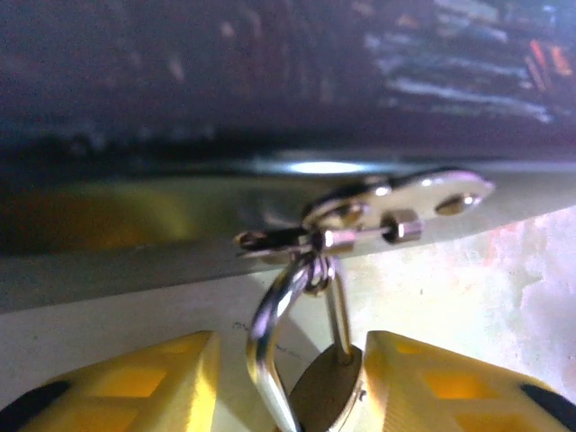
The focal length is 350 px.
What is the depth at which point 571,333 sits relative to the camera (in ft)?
0.552

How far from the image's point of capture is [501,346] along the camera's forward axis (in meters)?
0.146

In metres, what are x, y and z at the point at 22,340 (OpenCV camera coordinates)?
(-0.061, 0.029, 0.080)

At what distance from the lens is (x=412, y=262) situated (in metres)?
0.138

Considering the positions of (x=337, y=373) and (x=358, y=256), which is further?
(x=358, y=256)

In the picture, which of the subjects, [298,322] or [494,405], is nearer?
[494,405]

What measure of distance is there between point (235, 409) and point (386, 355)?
1.81 inches

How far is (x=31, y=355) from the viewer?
8.0 centimetres

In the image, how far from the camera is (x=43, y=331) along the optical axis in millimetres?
82

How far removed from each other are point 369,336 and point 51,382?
0.227 feet

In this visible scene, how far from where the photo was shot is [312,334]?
0.365ft

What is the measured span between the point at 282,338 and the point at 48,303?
0.062 metres

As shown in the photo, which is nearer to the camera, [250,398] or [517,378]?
[517,378]

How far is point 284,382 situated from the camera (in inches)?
4.05

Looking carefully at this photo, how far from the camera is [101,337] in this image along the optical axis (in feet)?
0.285

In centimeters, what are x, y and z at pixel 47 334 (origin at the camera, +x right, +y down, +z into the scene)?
(-5.7, 2.8, 8.2)

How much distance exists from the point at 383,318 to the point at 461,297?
42 millimetres
